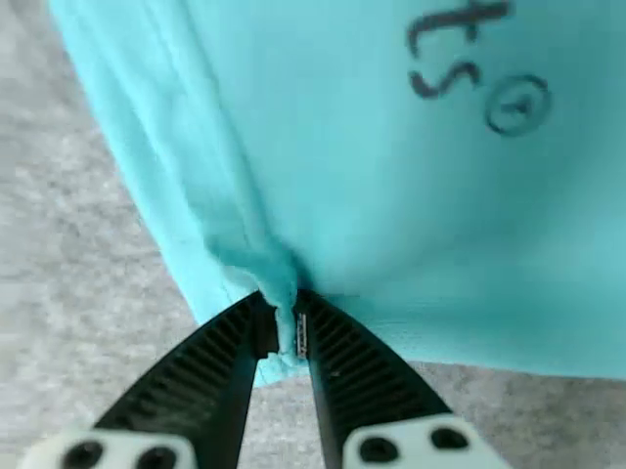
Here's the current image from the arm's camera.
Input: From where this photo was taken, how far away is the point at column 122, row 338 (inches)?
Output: Roughly 6 in.
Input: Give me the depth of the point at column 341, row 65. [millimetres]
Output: It's about 98 mm away.
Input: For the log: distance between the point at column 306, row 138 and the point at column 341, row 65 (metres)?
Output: Straight line: 0.02 m.
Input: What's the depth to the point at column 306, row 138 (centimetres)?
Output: Looks like 11 cm.
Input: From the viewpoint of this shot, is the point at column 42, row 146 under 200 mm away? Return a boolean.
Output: True
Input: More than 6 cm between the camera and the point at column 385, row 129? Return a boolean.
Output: True
